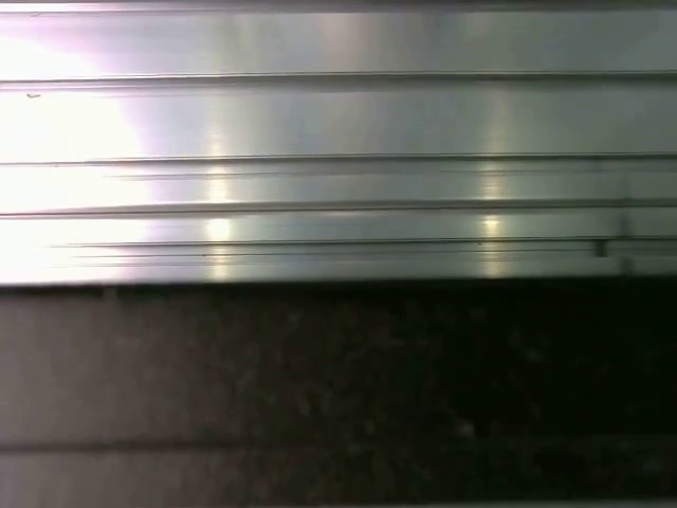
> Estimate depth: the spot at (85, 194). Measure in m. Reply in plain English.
Looks like 0.208 m.
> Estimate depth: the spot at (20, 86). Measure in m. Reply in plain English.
Looks like 0.200 m.
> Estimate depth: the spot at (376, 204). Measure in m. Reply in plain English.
Looks like 0.210 m.
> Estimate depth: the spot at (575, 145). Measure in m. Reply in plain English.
Looks like 0.198 m.
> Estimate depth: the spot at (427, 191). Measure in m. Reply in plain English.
Looks like 0.207 m.
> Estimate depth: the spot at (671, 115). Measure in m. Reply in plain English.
Looks like 0.197 m.
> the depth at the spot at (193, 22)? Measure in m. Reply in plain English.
0.200 m or so.
